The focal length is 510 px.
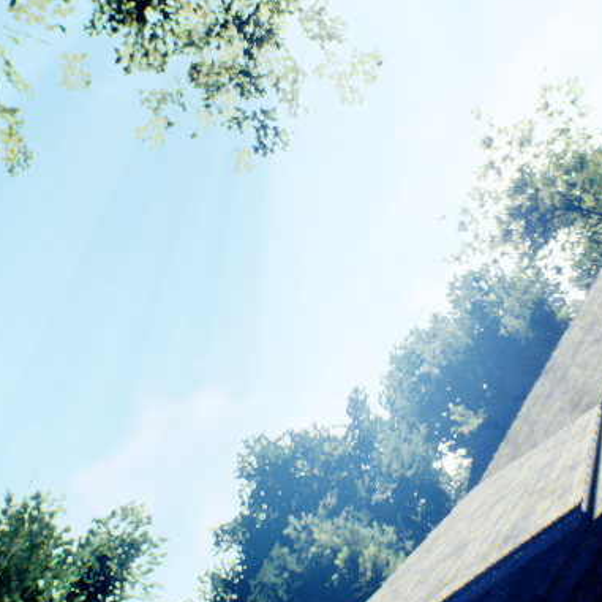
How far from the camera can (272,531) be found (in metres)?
49.1

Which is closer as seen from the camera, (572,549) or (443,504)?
(572,549)

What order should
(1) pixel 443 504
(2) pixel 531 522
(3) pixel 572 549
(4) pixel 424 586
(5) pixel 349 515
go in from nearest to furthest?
1. (3) pixel 572 549
2. (2) pixel 531 522
3. (4) pixel 424 586
4. (5) pixel 349 515
5. (1) pixel 443 504

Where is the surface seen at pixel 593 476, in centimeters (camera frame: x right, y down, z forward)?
(465, 278, 749)

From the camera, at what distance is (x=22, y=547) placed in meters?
32.6

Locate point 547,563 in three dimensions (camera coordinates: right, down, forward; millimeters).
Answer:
(3081, 3258, 5974)

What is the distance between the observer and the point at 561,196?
3903 cm

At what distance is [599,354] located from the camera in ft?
50.9

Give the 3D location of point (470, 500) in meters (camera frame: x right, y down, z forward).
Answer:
(5.91, 6.86, 16.92)

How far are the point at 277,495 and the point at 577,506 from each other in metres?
49.8

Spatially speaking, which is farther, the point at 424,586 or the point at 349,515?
the point at 349,515

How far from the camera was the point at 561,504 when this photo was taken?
20.3 ft

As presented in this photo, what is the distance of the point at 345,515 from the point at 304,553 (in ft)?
23.4

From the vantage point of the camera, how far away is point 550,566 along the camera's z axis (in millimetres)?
5928

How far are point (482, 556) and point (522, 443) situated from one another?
1300 cm

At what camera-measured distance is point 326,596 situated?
4131 cm

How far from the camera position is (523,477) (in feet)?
37.8

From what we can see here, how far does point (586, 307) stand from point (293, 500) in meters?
35.3

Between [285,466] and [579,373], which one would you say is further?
[285,466]

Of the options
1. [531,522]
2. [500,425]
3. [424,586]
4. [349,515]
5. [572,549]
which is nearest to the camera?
[572,549]

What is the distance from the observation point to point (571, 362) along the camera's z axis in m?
17.5

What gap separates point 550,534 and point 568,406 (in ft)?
38.4

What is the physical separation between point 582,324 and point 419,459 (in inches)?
1172
